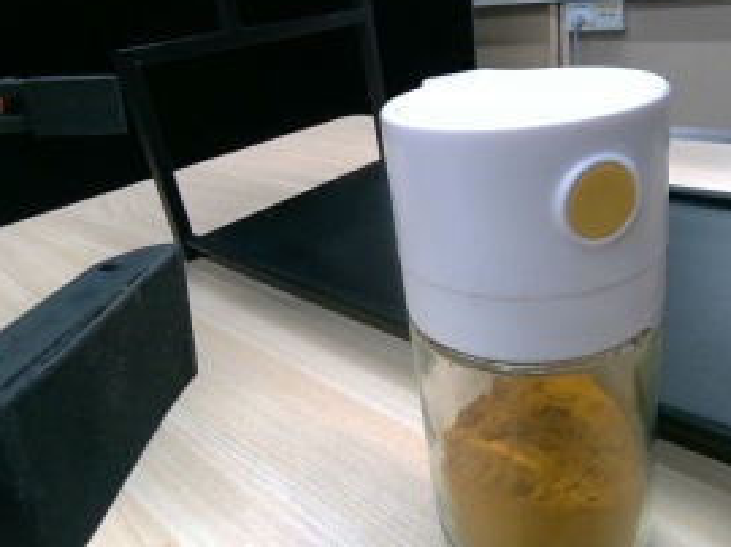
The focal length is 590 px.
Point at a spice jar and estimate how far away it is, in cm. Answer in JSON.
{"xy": [526, 150], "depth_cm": 10.9}
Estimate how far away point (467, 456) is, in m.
0.146
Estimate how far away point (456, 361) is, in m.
0.135
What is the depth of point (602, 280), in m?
0.120
